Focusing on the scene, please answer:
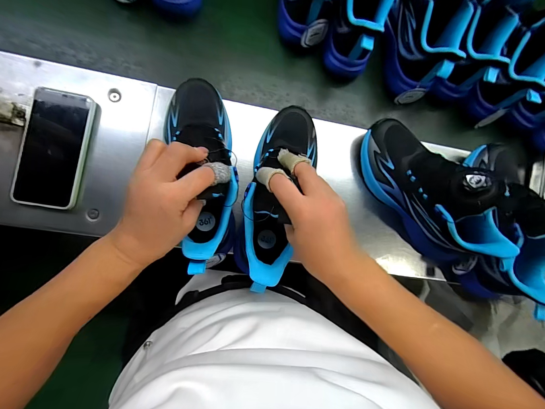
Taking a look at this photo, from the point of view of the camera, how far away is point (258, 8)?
428mm

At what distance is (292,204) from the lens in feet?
0.774

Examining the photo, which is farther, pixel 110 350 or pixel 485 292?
pixel 485 292

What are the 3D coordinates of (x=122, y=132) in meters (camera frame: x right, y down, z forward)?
(-0.220, -0.105, 0.365)

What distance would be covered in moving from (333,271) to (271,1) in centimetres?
45.7

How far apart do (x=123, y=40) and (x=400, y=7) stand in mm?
458

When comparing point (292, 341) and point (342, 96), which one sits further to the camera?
point (342, 96)

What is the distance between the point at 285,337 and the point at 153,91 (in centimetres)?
38.0

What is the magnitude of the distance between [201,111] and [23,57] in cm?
27.6

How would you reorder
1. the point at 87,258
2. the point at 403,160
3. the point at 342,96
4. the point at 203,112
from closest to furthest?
the point at 87,258 → the point at 203,112 → the point at 403,160 → the point at 342,96

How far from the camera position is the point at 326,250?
0.231 m

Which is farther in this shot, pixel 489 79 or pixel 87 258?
pixel 489 79

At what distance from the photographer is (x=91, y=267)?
216 mm

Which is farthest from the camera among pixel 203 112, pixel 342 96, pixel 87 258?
pixel 342 96

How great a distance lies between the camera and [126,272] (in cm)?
22.6

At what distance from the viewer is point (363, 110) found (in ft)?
1.506

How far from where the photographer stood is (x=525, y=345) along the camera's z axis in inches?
28.36

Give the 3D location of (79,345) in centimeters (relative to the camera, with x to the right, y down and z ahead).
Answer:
(-23.6, 17.3, 30.4)

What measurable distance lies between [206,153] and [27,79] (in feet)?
1.026

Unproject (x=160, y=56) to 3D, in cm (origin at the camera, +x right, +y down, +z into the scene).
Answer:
(-18.4, -24.4, 40.9)

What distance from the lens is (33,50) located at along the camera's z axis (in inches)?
14.55

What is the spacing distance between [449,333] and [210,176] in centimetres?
26.4

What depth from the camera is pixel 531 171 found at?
1.504 feet
